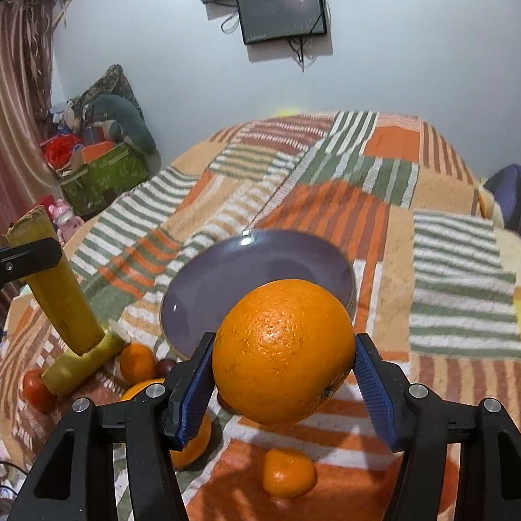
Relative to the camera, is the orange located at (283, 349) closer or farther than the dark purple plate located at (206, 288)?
Closer
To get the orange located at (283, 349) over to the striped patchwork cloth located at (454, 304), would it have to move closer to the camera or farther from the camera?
Farther
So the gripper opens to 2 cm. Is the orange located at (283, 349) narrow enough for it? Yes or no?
No
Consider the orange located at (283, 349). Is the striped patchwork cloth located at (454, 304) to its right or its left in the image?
Right
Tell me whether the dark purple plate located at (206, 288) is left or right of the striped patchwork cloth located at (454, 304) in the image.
Left
